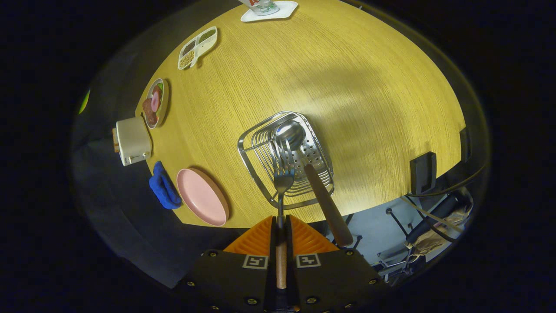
For my depth test, please say which of the point at (182, 194) and the point at (248, 74) is the farther object. the point at (182, 194)
Estimate the camera's range to the point at (349, 91). roughly 0.175m
Which lies at the greater depth: the point at (352, 64) or the point at (333, 195)? the point at (333, 195)
